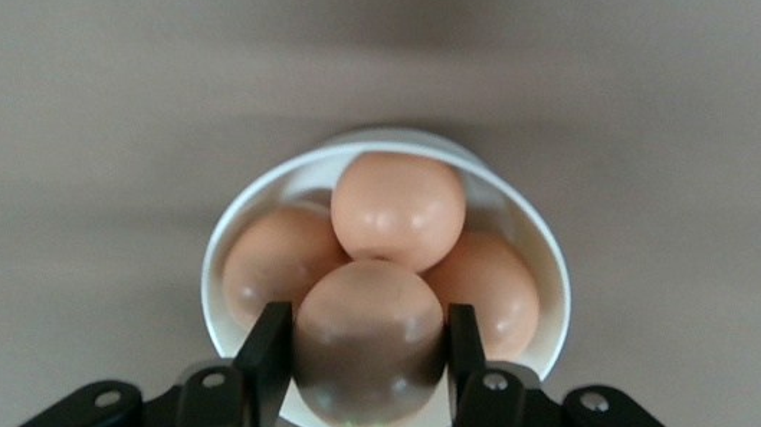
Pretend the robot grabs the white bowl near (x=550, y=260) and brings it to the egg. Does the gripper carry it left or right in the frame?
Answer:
left
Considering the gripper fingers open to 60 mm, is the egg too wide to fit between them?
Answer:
No
